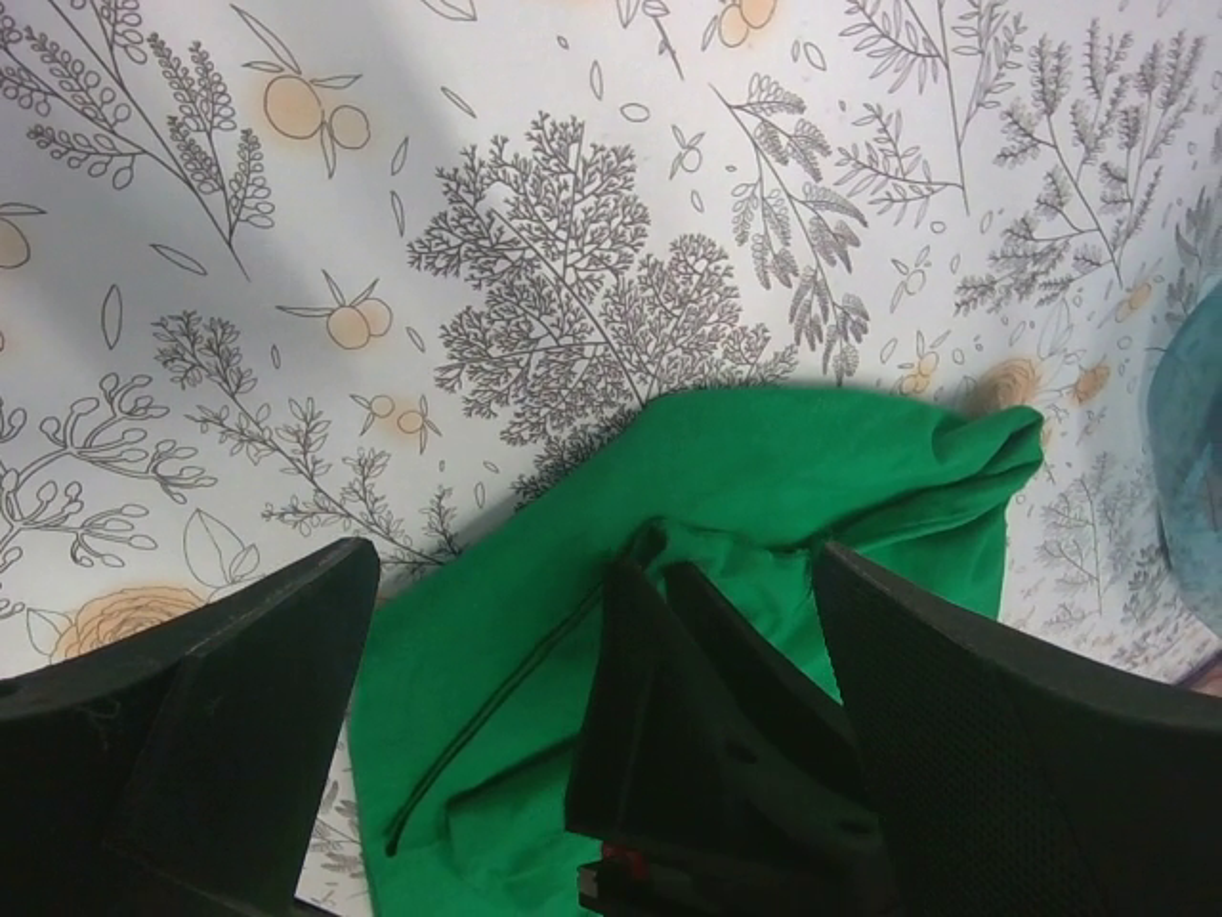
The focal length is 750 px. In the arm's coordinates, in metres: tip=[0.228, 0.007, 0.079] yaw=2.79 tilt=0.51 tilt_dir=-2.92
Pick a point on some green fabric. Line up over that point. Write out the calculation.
Green fabric: pixel (749, 476)
Going straight down, the gripper lands at: (483, 400)
Error right in the image ≈ 0.083 m
Error up in the image ≈ -0.042 m
Image right, in the arm's axes = (cos(yaw), sin(yaw)) = (cos(2.79), sin(2.79)) = (-0.939, 0.344)
Image up, in the arm's axes = (-sin(yaw), cos(yaw)) = (-0.344, -0.939)
Move = error right × image right + error up × image up = 0.083 × (-0.939, 0.344) + (-0.042) × (-0.344, -0.939) = (-0.063, 0.068) m
New position = tip + move = (0.228, 0.007) + (-0.063, 0.068) = (0.165, 0.075) m
Length of the move = √((-0.063)² + 0.068²) = 0.093 m
Lined up before the move (within 0.02 m)? 0.093 ≥ 0.02, so no
